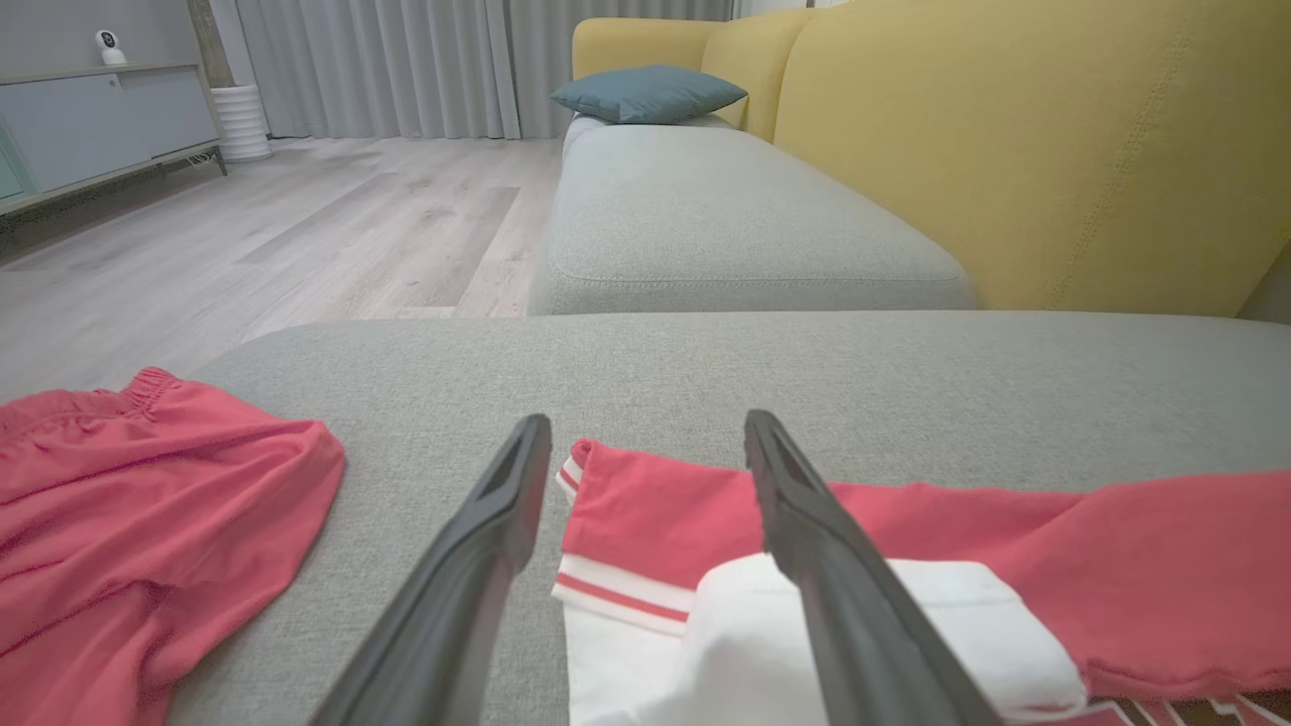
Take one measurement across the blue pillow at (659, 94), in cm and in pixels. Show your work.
Real span ≈ 65.4 cm
Edge pixels: (553, 94), (746, 94)
Span in the image = 746 − 553 = 193 px
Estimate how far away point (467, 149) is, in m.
2.995
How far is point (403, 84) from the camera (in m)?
3.148
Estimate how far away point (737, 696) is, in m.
0.136
